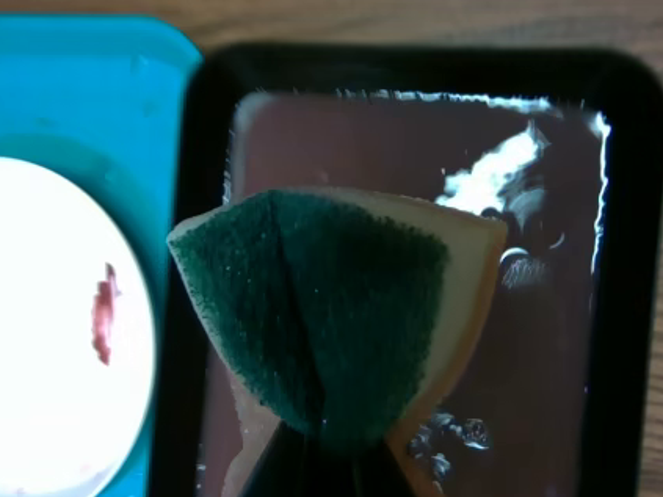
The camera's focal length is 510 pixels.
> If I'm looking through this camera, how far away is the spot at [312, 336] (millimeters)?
Approximately 81 millimeters
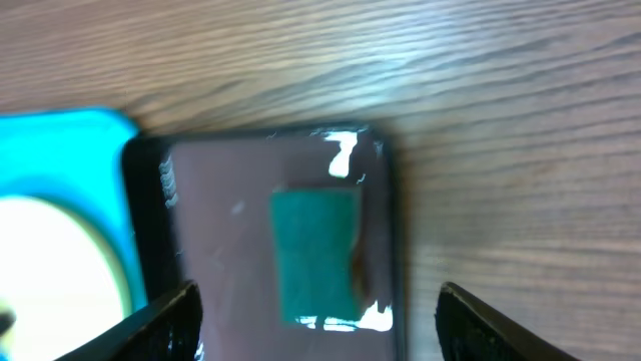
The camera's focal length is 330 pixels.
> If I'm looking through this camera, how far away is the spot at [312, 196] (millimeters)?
Approximately 196 millimeters
